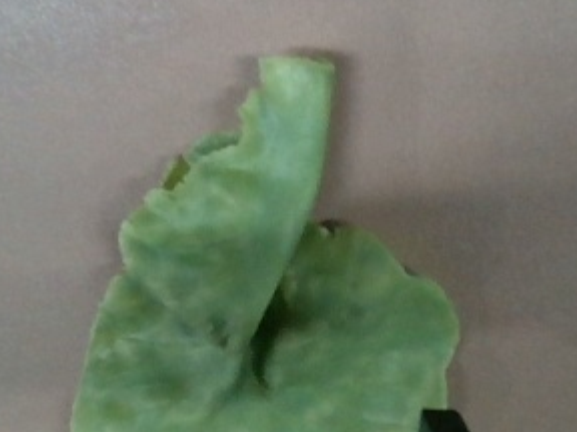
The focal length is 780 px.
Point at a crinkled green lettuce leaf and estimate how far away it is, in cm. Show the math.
Position in the image: (267, 355)
Endpoints: (121, 274), (445, 364)
Span in the image = sqrt((445 - 121)**2 + (364 - 274)**2) = 336 px
Physical span ~ 8.8 cm
Distance from the camera = focal length * physical span / span in the image = 780 * 8.8 / 336 = 20.4 cm
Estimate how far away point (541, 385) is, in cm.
20.7
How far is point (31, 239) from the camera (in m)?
0.214
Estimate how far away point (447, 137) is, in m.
0.191
